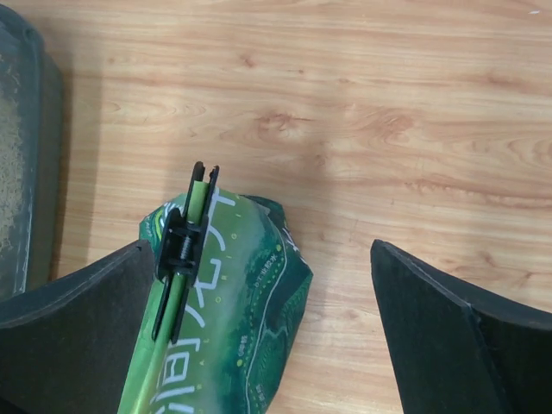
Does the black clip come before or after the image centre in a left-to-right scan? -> before
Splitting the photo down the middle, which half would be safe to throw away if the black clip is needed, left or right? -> right
